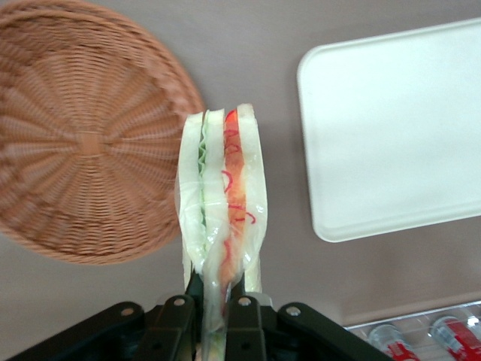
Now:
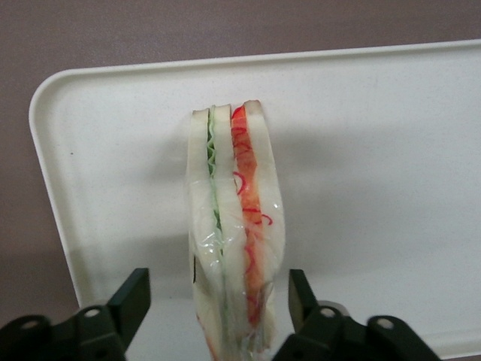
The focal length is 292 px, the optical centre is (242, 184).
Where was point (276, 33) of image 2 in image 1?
[422, 16]
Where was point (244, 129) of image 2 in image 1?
moved
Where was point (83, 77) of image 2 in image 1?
[323, 49]
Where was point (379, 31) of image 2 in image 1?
out of view
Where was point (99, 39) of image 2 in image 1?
[329, 28]
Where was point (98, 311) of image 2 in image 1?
on the gripper
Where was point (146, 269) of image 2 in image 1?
on the gripper
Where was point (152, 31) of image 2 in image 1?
[356, 21]
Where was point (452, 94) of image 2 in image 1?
out of view
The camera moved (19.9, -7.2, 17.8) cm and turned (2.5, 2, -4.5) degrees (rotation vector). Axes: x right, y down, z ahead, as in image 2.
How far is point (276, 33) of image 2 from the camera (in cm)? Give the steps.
Match in image 1: (422, 16)
Lens distortion: small
Corrected for the turn = (422, 16) rotated by (-2.5, -2, 4.5) degrees = (416, 49)
Disparity in x = 416 − 276 = 140 px
Pixels from centre = 416 − 242 = 174 px
Depth = (focal length × move right − pixels from centre × move ahead) / disparity = (292 × 19.9 − 174 × 17.8) / 140 = (5810.8 − 3097.2) / 140 = 2713.6 / 140 = 19.4 cm
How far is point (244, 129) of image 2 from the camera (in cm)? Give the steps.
Match in image 1: it moved, so can't triangulate
Estimated depth ≈ 18.4 cm
